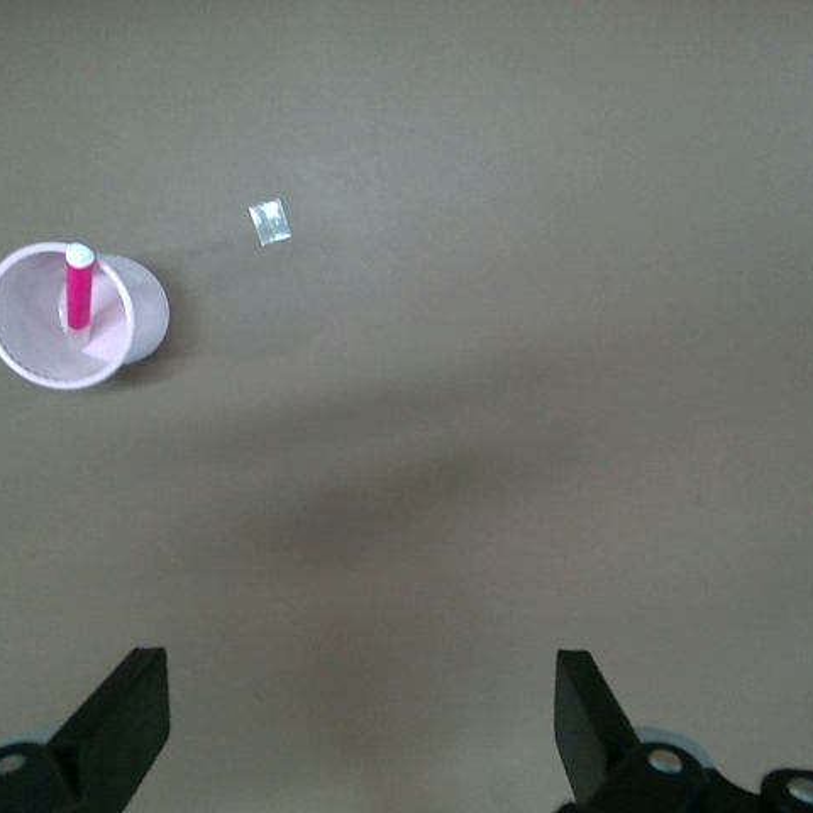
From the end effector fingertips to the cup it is 39.0cm.
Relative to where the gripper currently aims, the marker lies 19.7cm left and 11.9cm up.
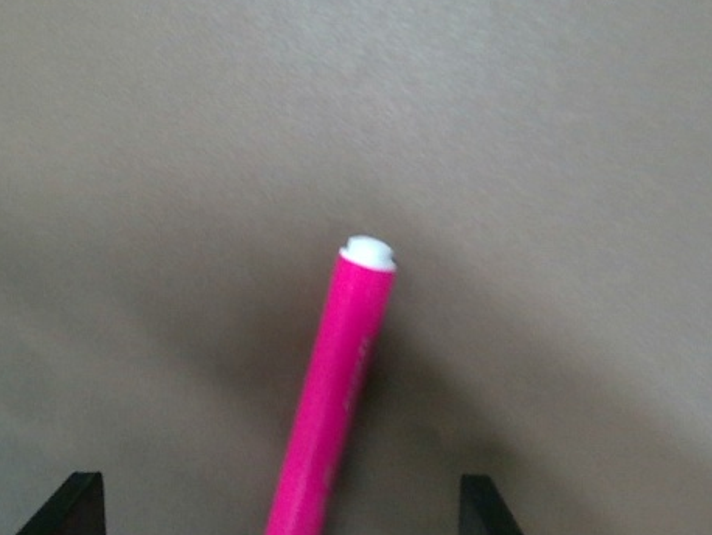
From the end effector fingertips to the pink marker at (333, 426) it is 2.1cm.
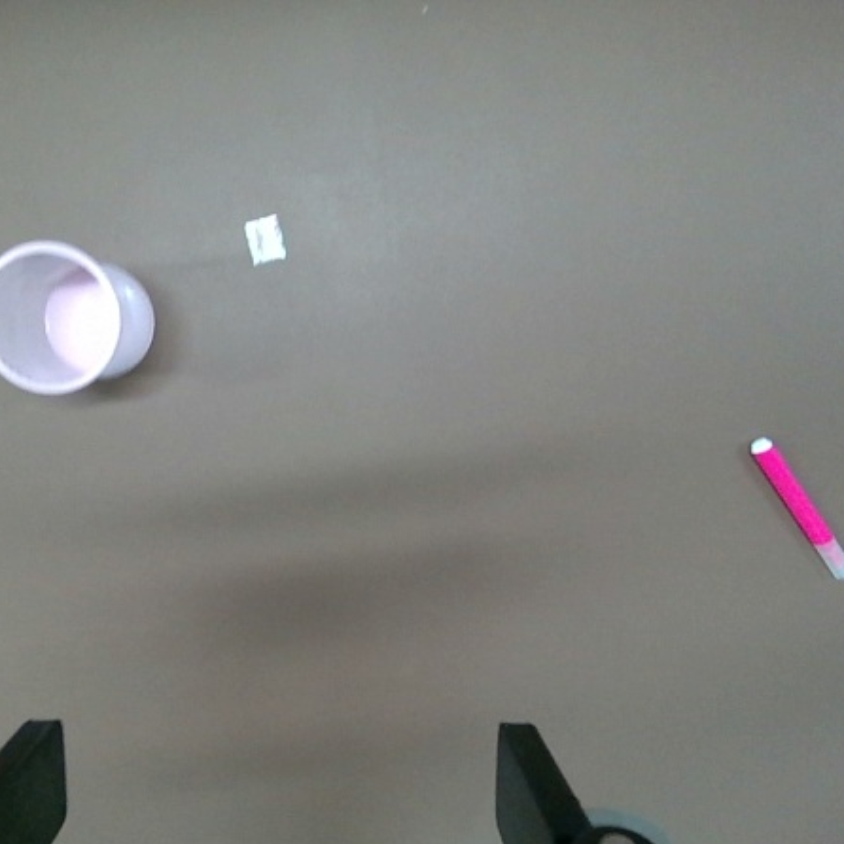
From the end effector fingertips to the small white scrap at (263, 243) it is 43.2cm.
